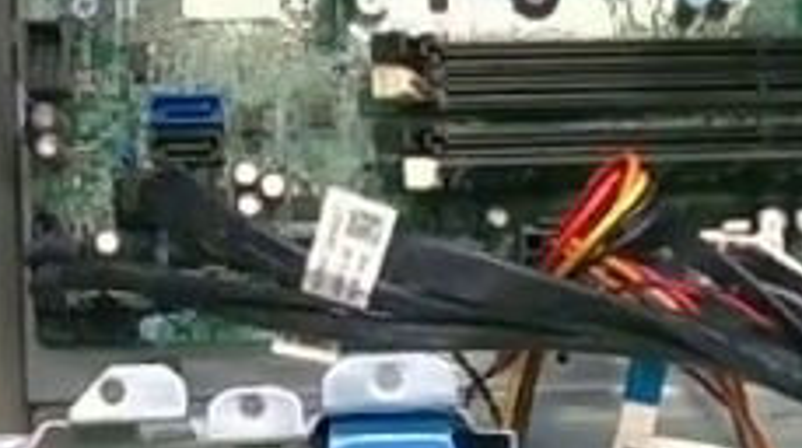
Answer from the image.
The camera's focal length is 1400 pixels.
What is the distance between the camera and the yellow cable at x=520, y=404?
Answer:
roughly 28.0 centimetres
